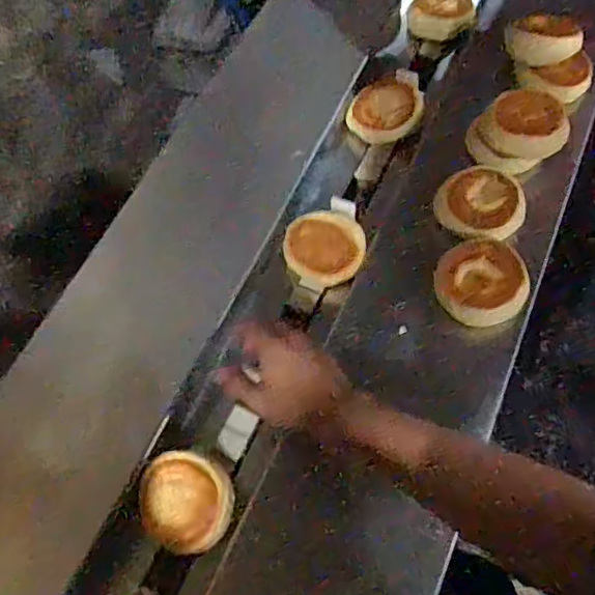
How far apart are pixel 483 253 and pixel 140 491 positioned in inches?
14.77

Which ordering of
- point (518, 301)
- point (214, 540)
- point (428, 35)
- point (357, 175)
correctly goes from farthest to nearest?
1. point (428, 35)
2. point (357, 175)
3. point (518, 301)
4. point (214, 540)

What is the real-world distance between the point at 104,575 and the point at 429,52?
2.359 ft

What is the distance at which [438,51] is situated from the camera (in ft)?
2.699

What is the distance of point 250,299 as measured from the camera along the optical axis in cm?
62.5

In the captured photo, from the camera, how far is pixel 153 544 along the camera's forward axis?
54.0cm

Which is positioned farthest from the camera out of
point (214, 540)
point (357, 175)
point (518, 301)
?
point (357, 175)

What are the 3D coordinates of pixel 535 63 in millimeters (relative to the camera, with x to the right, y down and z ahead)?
(272, -267, 718)

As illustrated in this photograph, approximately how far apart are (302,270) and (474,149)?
0.751ft

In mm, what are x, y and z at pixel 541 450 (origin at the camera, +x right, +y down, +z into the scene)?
(249, 156, 641)

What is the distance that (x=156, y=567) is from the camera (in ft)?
1.761

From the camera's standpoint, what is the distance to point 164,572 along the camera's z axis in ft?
1.759

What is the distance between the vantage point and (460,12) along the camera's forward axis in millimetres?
809

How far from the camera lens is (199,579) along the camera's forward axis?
526mm

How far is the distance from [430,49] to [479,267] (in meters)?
0.395

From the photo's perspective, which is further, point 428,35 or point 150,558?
point 428,35

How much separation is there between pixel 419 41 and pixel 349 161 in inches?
8.86

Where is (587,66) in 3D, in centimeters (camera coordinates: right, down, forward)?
(34.2, -27.2, 74.3)

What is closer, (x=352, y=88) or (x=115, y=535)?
(x=115, y=535)

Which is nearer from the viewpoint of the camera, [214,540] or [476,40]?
[214,540]

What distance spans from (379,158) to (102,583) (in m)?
0.532

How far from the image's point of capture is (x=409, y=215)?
0.669 meters

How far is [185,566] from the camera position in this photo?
53.9 cm
